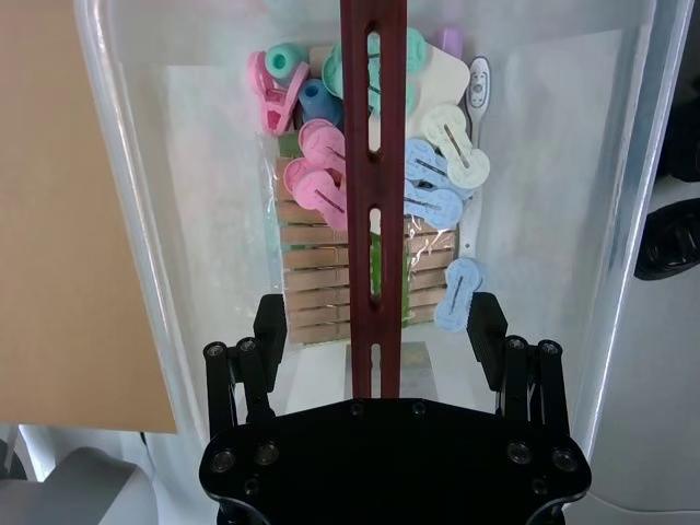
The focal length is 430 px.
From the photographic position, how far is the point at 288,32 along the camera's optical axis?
26.6 cm

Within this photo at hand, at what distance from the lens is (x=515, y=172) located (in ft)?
0.905

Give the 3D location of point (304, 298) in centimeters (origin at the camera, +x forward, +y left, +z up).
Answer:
(29.9, 3.0, -2.4)

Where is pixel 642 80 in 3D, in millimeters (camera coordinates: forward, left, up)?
(136, -95, 59)

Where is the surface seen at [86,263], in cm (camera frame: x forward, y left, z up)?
(39.1, 23.9, 0.0)

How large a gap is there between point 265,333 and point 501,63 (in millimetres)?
216

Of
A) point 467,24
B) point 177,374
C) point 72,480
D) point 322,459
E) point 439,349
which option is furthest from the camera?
point 72,480

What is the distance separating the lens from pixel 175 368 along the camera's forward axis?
0.638 feet

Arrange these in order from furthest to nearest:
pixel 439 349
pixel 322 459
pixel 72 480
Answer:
pixel 72 480, pixel 439 349, pixel 322 459

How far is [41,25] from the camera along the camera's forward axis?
31.4cm

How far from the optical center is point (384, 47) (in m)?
0.135

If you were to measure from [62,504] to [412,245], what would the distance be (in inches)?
19.32

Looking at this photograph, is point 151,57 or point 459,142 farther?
point 459,142

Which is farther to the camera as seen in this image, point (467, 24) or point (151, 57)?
point (467, 24)

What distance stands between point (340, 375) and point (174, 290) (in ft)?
0.533

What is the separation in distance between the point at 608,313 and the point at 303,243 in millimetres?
184

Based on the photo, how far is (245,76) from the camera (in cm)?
26.7

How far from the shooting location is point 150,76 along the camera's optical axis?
0.557ft

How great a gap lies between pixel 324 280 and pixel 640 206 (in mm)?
191

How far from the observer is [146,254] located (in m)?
0.174

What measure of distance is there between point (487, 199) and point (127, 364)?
378 millimetres

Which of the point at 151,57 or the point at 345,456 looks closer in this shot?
the point at 345,456

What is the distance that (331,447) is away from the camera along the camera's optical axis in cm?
11.1
